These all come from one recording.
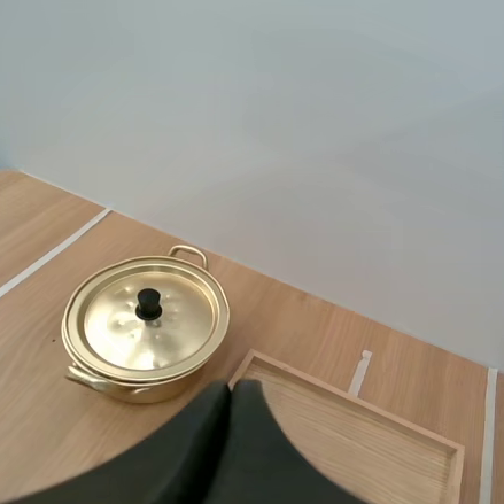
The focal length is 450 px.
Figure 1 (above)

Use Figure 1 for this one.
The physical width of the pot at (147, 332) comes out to 16.6 cm.
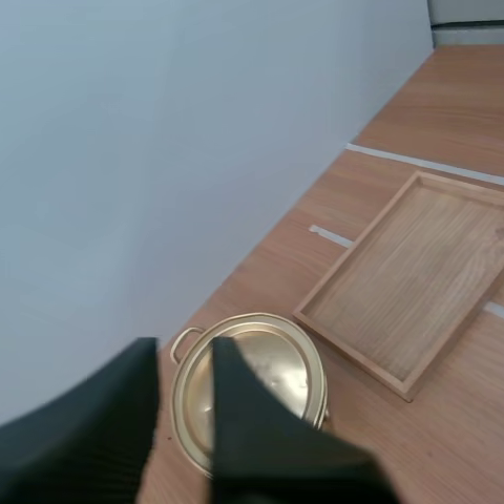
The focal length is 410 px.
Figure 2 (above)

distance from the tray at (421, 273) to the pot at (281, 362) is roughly 20.0 cm
